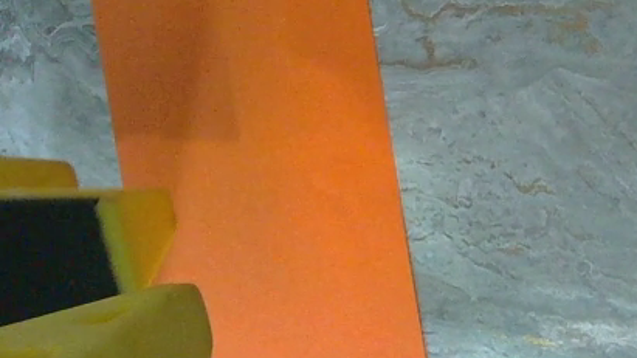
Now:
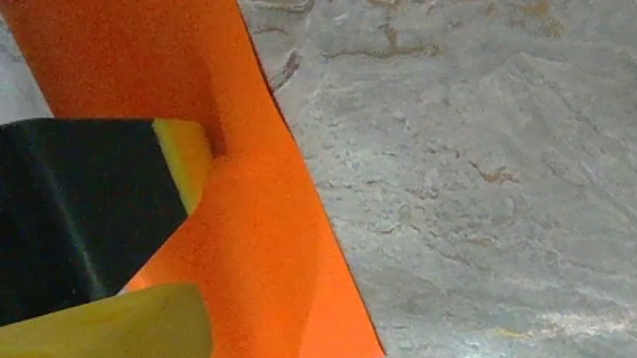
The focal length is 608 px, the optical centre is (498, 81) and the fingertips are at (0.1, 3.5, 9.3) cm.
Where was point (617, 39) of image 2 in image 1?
out of view
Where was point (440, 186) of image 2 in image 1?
[474, 196]
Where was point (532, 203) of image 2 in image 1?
[566, 215]
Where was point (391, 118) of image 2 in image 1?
[427, 128]
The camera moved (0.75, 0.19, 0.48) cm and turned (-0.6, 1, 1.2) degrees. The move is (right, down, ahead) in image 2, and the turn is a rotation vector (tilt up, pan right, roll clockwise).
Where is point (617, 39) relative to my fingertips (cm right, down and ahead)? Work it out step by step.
Match in image 1: out of view, so can't triangulate
Depth by eye ≈ 14.7 cm
Right of the camera = (x − centre x) × depth ÷ focal length = (617 − 498) × 14.7 ÷ 608 = 2.9 cm
Down from the camera = (y − centre y) × depth ÷ focal length = (39 − 81) × 14.7 ÷ 608 = -1.0 cm
From the fingertips = (right, down, depth) − fingertips = (2.9, -1.0, 14.7) − (0.1, 3.5, 9.3) = (2.8, -4.5, 5.4) cm
Would closing now pinch that exact spot? no
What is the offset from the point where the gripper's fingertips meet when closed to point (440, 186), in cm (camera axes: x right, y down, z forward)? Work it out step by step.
Match in image 1: (474, 196)
Lens distortion: small
Without the rotation = (474, 196) rotated by (0.6, -1, -1.2) degrees = (466, 190)
Shift in x = 466 − 440 = 26 px
Pixels from centre = 466 − 498 = -32 px
Depth = (focal length × move right − pixels from centre × move ahead) ÷ shift = (608 × 0.75 − (-32) × 0.48) ÷ 26 = (456 − (-15.36)) ÷ 26 = 471.36 ÷ 26 = 18.1 cm
Right of the camera = (x − centre x) × depth ÷ focal length = (440 − 498) × 18.1 ÷ 608 = -1.7 cm
Down from the camera = (y − centre y) × depth ÷ focal length = (186 − 81) × 18.1 ÷ 608 = 3.1 cm
From the fingertips = (right, down, depth) − fingertips = (-1.7, 3.1, 18.1) − (0.1, 3.5, 9.3) = (-1.8, -0.4, 8.8) cm
Would closing now pinch that exact spot? no
